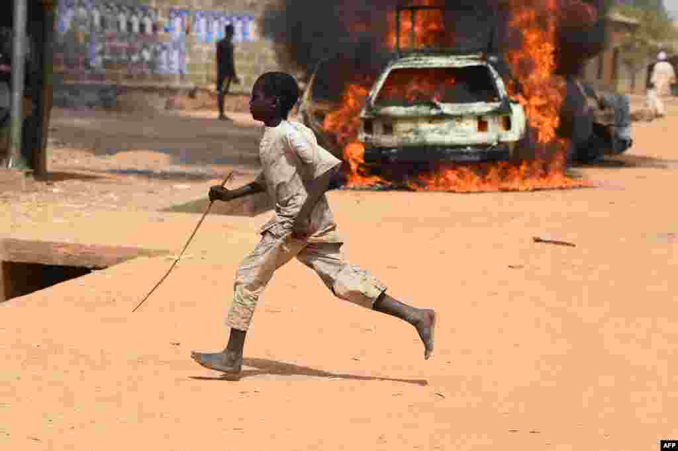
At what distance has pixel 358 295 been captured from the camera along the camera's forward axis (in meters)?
5.92

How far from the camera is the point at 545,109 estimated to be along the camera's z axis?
56.1ft

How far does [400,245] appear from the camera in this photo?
10703 mm

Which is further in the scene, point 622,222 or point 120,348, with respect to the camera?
point 622,222

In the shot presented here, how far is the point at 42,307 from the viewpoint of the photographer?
7.52 metres

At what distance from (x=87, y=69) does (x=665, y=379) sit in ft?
86.4

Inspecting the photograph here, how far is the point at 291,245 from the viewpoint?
19.4 feet

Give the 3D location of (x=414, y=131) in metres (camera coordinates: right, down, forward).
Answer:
(0.89, -1.11, 15.08)

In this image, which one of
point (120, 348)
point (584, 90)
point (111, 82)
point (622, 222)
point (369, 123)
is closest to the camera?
point (120, 348)

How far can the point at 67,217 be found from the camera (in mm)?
11352

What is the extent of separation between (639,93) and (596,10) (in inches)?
1759

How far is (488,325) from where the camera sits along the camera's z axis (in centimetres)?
750

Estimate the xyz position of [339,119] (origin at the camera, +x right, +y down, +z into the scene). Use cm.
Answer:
(0, -134, 1605)

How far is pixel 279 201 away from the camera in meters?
5.88

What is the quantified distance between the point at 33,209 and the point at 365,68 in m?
6.68

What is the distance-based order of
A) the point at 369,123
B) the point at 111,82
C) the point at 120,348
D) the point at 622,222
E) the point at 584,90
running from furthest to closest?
1. the point at 111,82
2. the point at 584,90
3. the point at 369,123
4. the point at 622,222
5. the point at 120,348

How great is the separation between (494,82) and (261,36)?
2060cm

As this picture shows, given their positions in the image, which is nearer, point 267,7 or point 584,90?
point 584,90

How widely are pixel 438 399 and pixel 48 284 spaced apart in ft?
18.5

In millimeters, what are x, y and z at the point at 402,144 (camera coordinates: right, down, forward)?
(756, -960, 15117)

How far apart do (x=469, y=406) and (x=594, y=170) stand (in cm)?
1465

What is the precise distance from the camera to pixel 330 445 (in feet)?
16.1

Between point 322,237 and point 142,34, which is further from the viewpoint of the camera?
point 142,34
